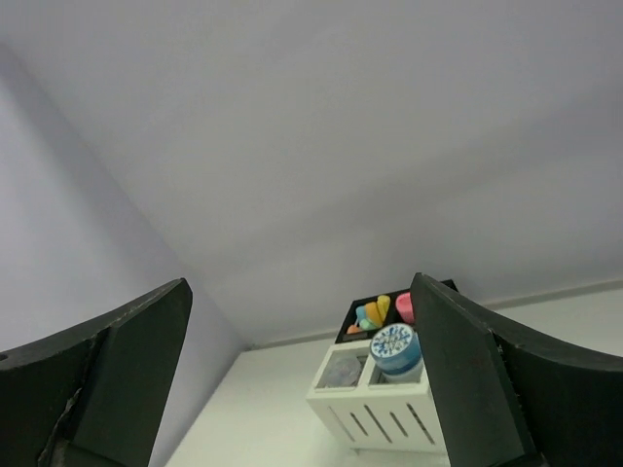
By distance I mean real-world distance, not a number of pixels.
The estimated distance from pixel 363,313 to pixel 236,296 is 45.1 centimeters.
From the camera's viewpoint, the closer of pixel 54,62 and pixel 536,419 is pixel 536,419.
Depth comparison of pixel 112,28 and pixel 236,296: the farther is pixel 236,296.
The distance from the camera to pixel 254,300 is 98.9 centimeters.
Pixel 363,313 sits 66.5 centimeters from the camera.
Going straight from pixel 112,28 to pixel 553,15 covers 74.1 centimeters.
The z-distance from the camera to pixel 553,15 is 46.7 centimeters.
